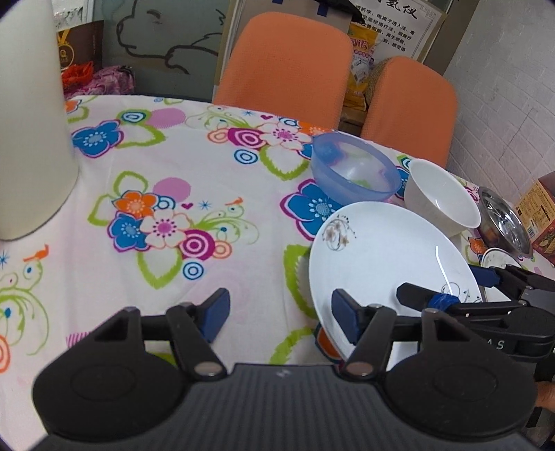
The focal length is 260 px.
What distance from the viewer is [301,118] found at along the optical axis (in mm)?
718

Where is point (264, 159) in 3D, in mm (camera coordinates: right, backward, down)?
(-25, -279, -79)

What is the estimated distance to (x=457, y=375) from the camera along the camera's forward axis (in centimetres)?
4.8

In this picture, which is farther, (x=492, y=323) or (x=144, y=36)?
(x=144, y=36)

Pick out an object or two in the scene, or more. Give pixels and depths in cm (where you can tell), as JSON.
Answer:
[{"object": "flowered tablecloth", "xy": [173, 167], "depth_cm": 23.6}, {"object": "printed box", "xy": [538, 215]}, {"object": "plate", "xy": [382, 257], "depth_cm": 21.9}, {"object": "tall white cylinder", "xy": [31, 121]}]

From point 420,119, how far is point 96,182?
0.918 m

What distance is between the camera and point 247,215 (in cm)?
22.2

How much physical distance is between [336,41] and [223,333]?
77.5cm

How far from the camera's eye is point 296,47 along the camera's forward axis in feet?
1.981

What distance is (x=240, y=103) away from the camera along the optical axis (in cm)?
69.6

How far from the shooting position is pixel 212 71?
1.096 metres

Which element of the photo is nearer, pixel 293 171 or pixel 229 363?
pixel 229 363

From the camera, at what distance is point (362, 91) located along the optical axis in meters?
1.014

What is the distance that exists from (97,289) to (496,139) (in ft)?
3.730

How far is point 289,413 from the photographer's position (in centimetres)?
4.5

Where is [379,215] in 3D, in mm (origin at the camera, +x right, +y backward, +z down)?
(86, -229, -14)

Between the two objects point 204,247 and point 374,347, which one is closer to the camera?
point 374,347

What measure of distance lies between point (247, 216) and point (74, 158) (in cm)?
19.3
